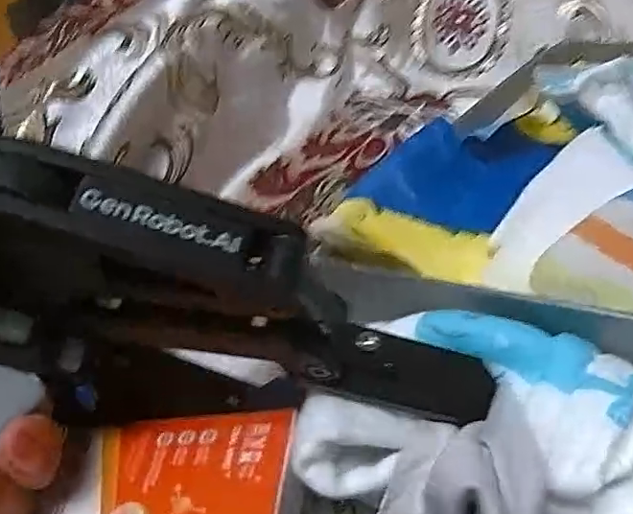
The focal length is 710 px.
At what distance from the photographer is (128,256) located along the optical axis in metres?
0.134

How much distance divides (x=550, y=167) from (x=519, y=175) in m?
0.039

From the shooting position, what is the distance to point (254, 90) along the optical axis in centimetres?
40.7

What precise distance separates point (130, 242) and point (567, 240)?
0.516 feet

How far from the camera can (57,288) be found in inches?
5.84

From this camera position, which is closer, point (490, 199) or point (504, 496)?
point (504, 496)

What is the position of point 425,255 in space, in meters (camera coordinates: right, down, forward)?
(0.038, -0.001, 0.246)

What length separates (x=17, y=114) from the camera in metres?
0.347

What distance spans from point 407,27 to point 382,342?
33.1 centimetres

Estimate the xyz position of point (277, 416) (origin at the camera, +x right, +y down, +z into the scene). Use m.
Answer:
(-0.011, 0.042, 0.188)

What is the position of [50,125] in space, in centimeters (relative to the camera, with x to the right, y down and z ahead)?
(-13.2, -6.7, 32.9)

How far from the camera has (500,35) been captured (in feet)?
1.373

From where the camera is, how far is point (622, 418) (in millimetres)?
157

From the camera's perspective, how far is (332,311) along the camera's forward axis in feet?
0.506

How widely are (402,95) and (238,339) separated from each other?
27.7 cm

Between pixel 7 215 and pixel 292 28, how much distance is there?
34.9 cm

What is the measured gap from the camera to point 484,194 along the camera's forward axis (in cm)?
30.1

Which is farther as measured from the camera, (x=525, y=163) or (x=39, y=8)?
(x=39, y=8)

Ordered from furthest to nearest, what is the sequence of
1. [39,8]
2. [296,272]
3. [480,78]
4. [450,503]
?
1. [39,8]
2. [480,78]
3. [296,272]
4. [450,503]

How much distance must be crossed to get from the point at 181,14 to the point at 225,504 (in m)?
0.314

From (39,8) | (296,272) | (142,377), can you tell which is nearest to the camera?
(296,272)

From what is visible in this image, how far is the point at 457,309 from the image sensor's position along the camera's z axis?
0.693ft

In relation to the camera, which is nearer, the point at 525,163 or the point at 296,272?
the point at 296,272
